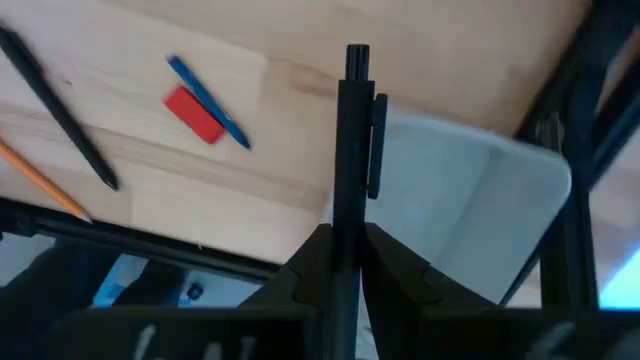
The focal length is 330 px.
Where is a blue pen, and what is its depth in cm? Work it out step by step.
Pixel: (203, 95)
Edges: (170, 56), (248, 148)
Size in pixels = sqrt((248 - 170)**2 + (148 - 56)**2) = 121 px
True size ~ 8.8 cm
Distance from the camera = focal length * true size / size in pixels = 330 * 8.8 / 121 = 24.0 cm
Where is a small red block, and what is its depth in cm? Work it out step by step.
Pixel: (183, 104)
Edges: (172, 93), (217, 138)
Size in pixels = sqrt((217 - 172)**2 + (138 - 93)**2) = 64 px
True size ~ 4.7 cm
Distance from the camera = focal length * true size / size in pixels = 330 * 4.7 / 64 = 24.2 cm
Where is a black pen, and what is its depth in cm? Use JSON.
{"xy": [18, 54], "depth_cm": 23.4}
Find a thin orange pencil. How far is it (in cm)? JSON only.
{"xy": [10, 155], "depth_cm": 27.1}
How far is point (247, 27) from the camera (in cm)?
23.0
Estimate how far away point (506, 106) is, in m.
0.25
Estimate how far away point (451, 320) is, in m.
0.05
